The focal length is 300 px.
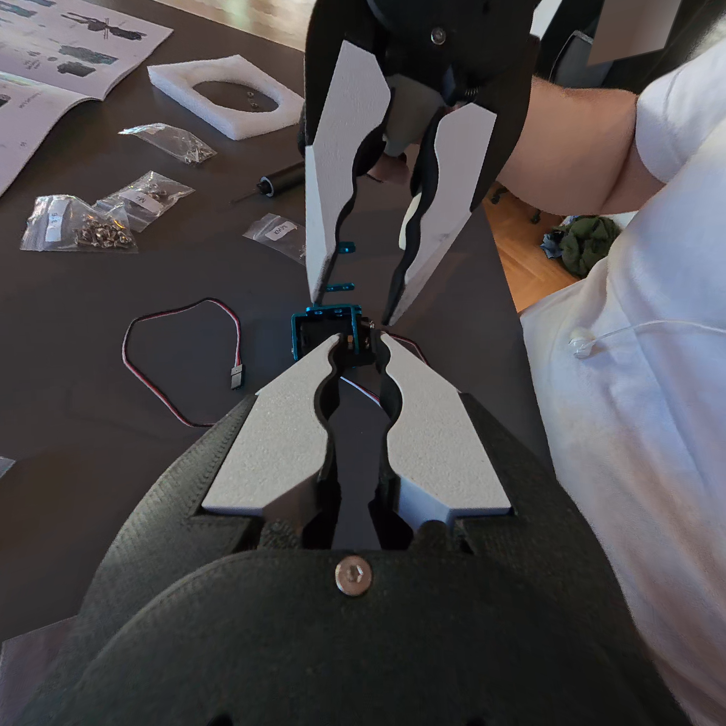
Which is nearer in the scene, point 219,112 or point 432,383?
point 432,383

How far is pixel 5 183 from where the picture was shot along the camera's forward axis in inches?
8.00

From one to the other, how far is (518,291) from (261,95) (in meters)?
1.999

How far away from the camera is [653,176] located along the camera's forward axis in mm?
255

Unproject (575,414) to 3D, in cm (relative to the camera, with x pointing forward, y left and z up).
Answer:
(19.4, -13.5, -3.3)

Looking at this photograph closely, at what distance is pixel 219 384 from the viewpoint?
0.574 ft

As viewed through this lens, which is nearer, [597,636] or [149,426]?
[597,636]

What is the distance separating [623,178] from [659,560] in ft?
0.977

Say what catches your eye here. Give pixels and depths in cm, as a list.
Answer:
- white shirt [628, 393]: 17.6 cm
- black plug [236, 375]: 17.7 cm

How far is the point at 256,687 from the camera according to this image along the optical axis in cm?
4.0

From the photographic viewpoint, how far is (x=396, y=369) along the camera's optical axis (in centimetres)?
10.6

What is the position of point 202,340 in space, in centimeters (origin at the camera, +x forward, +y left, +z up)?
(18.6, 9.8, 1.4)

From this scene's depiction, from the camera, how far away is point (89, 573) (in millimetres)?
123

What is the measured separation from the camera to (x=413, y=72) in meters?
0.136

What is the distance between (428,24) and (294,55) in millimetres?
464

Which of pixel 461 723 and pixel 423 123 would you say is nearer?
pixel 461 723

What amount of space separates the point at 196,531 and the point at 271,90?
456 millimetres

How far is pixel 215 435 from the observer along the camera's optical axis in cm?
8.1
